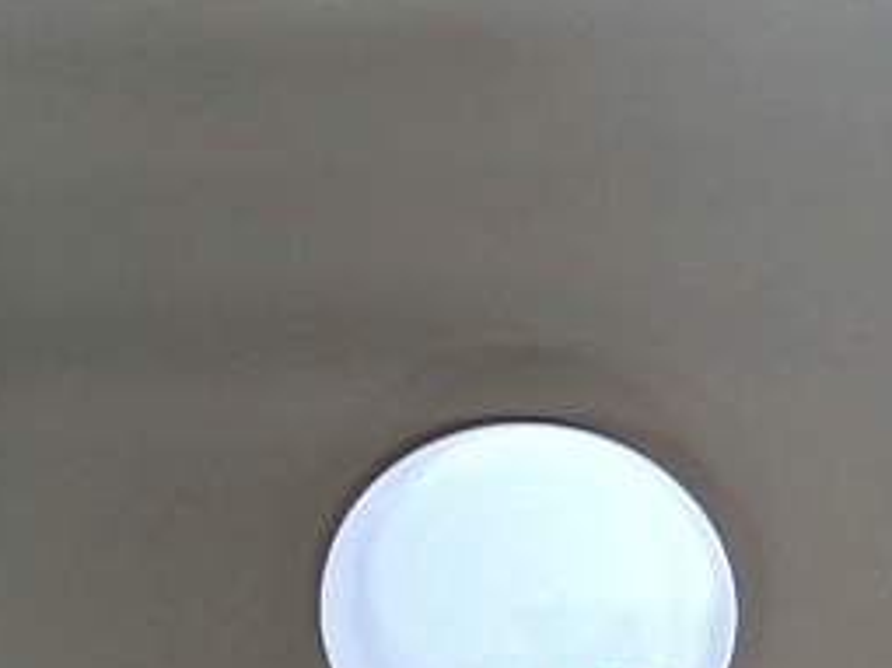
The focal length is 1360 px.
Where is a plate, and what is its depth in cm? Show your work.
Location: (519, 568)
Edge pixels: (320, 608), (736, 608)
Span in the image = 736 - 320 = 416 px
Physical span ≈ 18.5 cm
Depth = focal length * physical span / span in the image = 1360 * 18.5 / 416 = 60.5 cm
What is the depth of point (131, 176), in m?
0.56
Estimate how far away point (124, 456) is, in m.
0.60
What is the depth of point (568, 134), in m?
0.55
